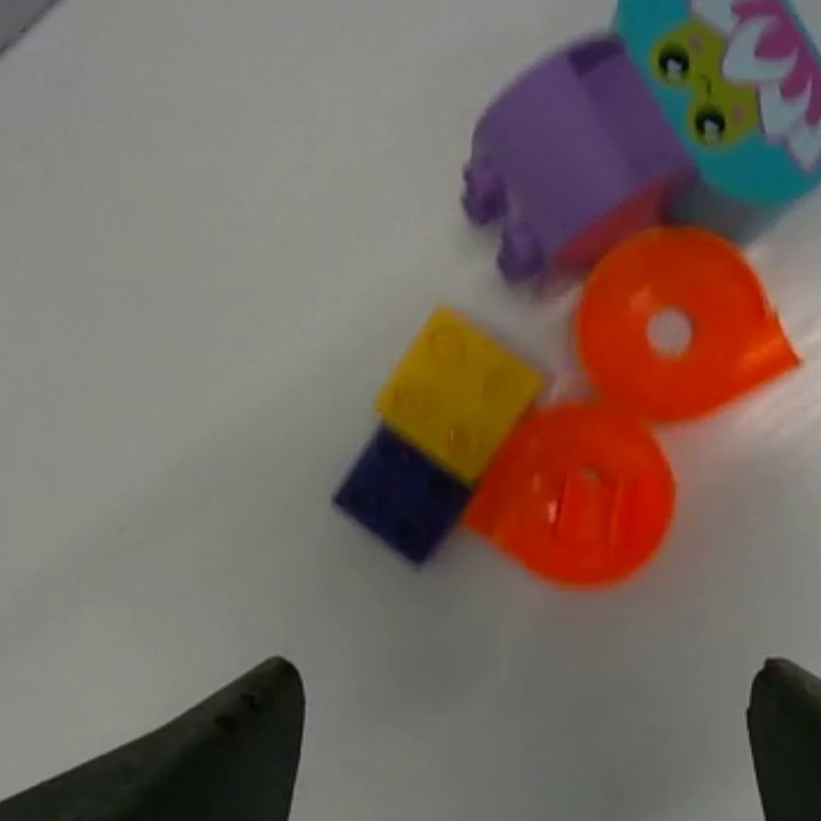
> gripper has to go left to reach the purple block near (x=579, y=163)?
Nope.
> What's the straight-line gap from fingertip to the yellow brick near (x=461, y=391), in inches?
Around 3.7 in, I'd say.
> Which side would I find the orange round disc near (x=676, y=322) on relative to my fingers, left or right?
right
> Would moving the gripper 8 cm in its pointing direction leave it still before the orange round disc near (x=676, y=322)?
Yep.
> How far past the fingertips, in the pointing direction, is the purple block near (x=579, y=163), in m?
Close to 0.094 m.
